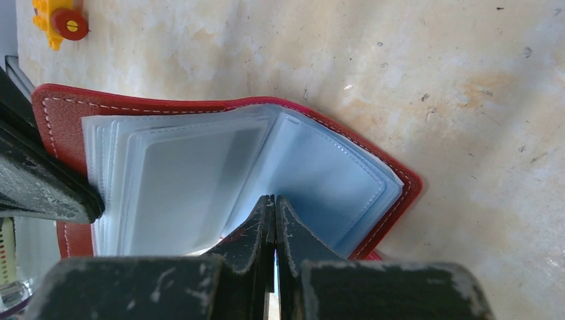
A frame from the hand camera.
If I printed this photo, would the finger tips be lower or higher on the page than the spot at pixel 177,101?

Lower

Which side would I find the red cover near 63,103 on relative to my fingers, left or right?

Left

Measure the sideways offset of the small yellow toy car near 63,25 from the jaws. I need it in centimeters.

20.2 centimeters left

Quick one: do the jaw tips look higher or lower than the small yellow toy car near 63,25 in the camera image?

Lower

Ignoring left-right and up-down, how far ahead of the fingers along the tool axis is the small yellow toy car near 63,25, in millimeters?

191 millimeters

